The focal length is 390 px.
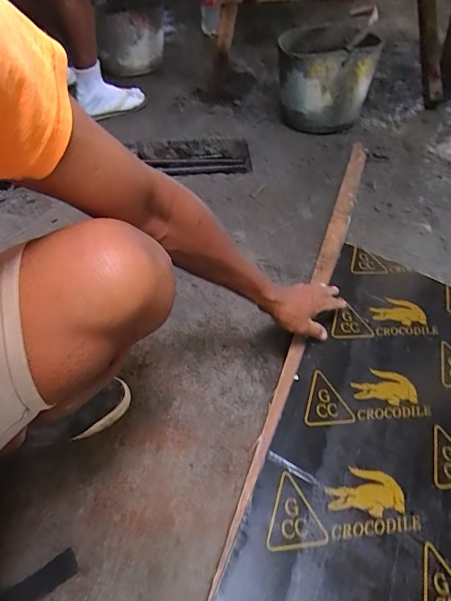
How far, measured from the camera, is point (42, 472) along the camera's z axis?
1.871 feet

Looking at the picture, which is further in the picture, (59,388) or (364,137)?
(364,137)

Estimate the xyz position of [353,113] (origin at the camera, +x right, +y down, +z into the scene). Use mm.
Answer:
(413, -607, 1256)

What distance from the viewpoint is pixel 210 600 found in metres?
0.44

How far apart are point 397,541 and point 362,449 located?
0.11 metres

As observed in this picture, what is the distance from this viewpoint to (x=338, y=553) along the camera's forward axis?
18.78 inches

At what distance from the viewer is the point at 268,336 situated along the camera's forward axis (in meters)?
0.73

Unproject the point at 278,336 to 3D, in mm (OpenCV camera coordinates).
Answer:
(99, 67, 729)

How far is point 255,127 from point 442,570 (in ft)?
3.77

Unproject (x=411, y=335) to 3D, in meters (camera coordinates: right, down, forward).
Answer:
(0.335, 0.062, 0.697)

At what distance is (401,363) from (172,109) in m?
1.09

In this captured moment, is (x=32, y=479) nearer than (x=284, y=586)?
No

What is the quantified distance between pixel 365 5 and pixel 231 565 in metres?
1.30

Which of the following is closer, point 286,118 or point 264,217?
point 264,217

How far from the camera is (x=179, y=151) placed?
1.21 meters

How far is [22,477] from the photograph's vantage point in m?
0.57

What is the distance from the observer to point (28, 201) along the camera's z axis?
1.00 meters

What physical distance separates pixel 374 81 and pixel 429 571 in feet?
4.46

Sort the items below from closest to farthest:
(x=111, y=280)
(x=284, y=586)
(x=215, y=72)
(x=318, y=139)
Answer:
(x=111, y=280) < (x=284, y=586) < (x=318, y=139) < (x=215, y=72)

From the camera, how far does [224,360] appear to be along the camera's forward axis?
702 mm

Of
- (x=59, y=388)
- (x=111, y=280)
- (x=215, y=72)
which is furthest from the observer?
(x=215, y=72)

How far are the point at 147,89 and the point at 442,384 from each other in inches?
50.29

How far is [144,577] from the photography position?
1.625 feet
